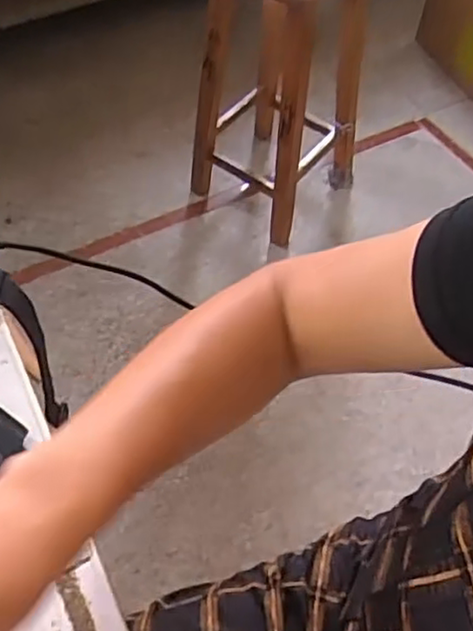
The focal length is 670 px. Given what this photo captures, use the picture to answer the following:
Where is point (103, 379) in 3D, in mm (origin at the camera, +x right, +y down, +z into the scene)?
(-270, 130, 1345)

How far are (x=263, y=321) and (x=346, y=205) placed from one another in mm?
1275

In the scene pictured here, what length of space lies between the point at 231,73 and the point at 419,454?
0.88m

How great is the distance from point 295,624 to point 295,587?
1.22 inches

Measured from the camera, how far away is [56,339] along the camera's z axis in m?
1.37

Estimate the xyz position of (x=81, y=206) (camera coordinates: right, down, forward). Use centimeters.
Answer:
(-38.1, -26.7, 160.6)

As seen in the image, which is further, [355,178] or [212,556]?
[355,178]

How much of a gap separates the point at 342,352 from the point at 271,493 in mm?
844

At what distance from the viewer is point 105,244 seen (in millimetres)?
1505

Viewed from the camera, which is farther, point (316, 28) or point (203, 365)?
point (316, 28)

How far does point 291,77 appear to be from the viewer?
1279 millimetres

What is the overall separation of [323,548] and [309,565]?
0.02 meters

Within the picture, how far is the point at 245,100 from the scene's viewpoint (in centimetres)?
152.6

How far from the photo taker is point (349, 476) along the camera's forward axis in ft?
4.05

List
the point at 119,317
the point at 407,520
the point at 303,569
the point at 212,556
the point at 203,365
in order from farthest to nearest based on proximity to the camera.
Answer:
the point at 119,317
the point at 212,556
the point at 303,569
the point at 407,520
the point at 203,365

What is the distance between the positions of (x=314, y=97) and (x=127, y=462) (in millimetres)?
1454

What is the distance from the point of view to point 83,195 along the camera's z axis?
5.280 ft

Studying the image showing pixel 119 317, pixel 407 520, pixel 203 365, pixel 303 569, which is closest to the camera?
pixel 203 365

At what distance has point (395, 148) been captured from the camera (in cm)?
169.1

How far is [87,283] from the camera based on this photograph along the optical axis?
1.43m

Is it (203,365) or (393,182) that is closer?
(203,365)

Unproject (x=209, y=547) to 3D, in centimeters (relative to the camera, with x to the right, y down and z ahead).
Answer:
(-4.8, 39.4, 116.7)

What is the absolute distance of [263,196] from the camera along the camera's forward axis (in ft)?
4.92
